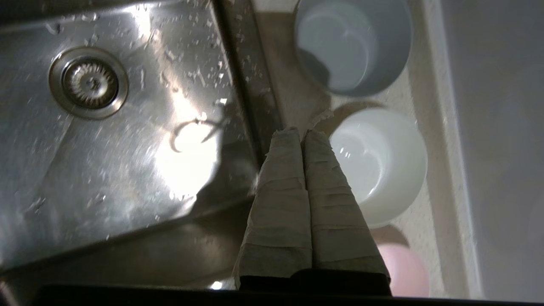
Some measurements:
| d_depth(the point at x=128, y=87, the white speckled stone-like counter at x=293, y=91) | 16.5 cm |
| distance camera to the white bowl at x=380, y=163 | 32.7 cm |
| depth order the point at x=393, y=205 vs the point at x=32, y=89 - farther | the point at x=32, y=89 |
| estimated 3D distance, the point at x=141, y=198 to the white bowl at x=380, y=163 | 39.5 cm |
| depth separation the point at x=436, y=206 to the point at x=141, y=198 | 13.8 cm |
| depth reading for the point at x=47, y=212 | 45.8 cm |
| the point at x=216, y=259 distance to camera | 47.5 cm |
